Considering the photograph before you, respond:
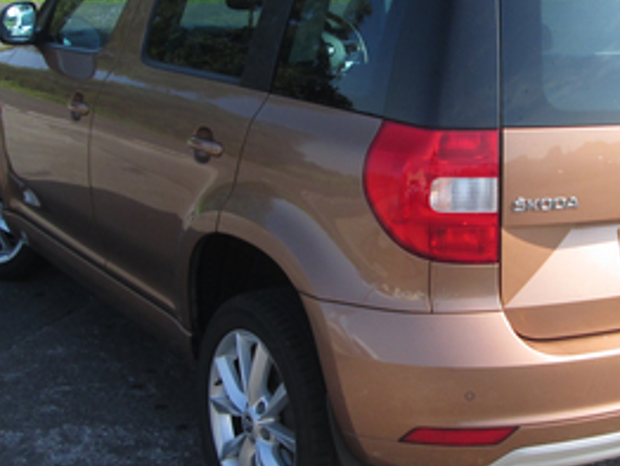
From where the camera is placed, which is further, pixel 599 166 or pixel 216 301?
pixel 216 301

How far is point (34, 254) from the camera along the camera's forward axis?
534cm

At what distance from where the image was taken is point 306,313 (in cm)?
283

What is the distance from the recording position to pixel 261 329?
9.70ft

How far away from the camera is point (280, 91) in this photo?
302 cm

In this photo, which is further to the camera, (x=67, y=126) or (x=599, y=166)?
(x=67, y=126)

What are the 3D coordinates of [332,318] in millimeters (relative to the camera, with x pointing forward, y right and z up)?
(2691, 60, -219)

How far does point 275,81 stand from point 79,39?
157cm

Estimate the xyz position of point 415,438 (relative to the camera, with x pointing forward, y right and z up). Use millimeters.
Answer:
(2624, 268, -522)

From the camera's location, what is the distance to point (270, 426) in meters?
3.07

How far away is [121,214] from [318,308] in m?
1.36

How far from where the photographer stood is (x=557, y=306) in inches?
102

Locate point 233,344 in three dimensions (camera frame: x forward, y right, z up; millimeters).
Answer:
(3187, -227, -335)

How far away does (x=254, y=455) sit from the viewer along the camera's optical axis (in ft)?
10.3

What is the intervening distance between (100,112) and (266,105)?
114 centimetres

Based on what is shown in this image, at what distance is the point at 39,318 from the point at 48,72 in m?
1.20

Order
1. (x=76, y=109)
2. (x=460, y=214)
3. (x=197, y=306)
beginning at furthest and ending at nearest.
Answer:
1. (x=76, y=109)
2. (x=197, y=306)
3. (x=460, y=214)

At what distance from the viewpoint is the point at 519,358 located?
2.53m

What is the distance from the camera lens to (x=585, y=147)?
8.35ft

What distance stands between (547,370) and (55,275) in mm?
3557

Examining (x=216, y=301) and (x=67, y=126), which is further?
(x=67, y=126)

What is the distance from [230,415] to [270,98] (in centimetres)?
98

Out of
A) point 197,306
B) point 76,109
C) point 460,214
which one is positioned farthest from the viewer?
point 76,109
